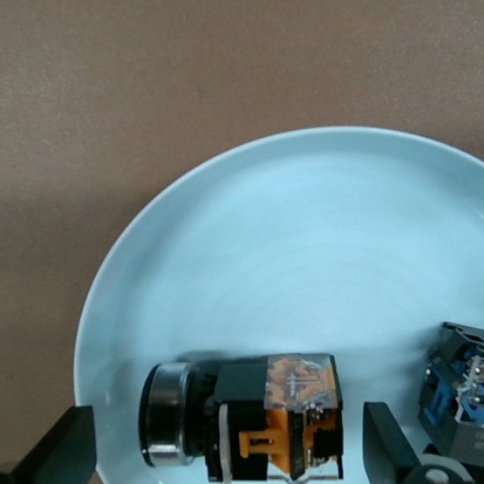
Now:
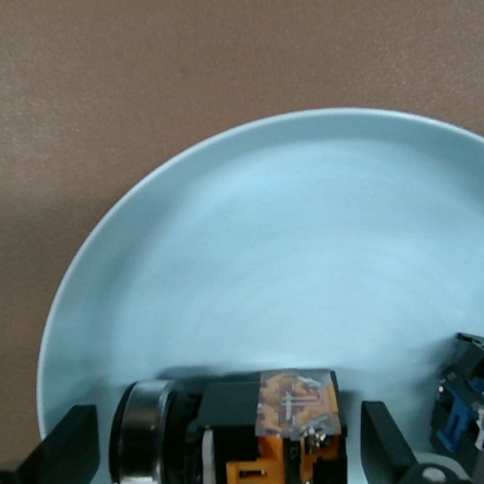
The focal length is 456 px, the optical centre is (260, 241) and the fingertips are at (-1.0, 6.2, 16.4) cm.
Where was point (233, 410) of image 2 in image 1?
[244, 388]
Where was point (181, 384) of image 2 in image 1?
[198, 366]
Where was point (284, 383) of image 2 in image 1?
[288, 366]
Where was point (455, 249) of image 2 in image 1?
[440, 247]
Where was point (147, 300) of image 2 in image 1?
[168, 293]
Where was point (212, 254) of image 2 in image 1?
[226, 252]
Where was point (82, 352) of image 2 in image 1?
[111, 339]
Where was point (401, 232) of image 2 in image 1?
[393, 232]
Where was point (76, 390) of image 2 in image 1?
[106, 371]
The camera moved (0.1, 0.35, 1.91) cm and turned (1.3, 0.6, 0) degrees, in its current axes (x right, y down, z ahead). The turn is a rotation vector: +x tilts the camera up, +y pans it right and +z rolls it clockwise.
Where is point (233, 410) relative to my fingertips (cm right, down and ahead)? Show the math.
Match in image 1: (244, 388)
Lens distortion: small, but the point shifts too little to triangulate reliably
Depth ~ 13.0 cm
Right of the camera = (x - centre x) * depth / focal length = (233 - 260) * 13.0 / 456 = -0.8 cm
Down from the camera = (y - centre y) * depth / focal length = (410 - 241) * 13.0 / 456 = 4.8 cm
Offset = (right, down, depth) - fingertips = (-0.8, 4.8, 13.0) - (-1.0, 6.2, 16.4) = (0.2, -1.4, -3.4) cm
Between the fingers? maybe
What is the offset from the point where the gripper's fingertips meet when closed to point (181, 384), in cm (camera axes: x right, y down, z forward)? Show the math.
Match in image 1: (198, 366)
Lens distortion: small
With the camera's turn undone = (198, 366) rotated by (-1.3, -0.6, 0) degrees = (193, 377)
Disparity in x = 193 - 181 = 12 px
Pixels from centre = 193 - 260 = -67 px
Depth = (focal length * move right - pixels from centre * move ahead) / disparity = (456 * 0.1 - (-67) * 1.91) / 12 = (45.6 - (-127.97)) / 12 = 173.57 / 12 = 14.5 cm
Right of the camera = (x - centre x) * depth / focal length = (181 - 260) * 14.5 / 456 = -2.5 cm
Down from the camera = (y - centre y) * depth / focal length = (384 - 241) * 14.5 / 456 = 4.5 cm
Offset = (right, down, depth) - fingertips = (-2.5, 4.5, 14.5) - (-1.0, 6.2, 16.4) = (-1.5, -1.7, -1.9) cm
Between the fingers? no
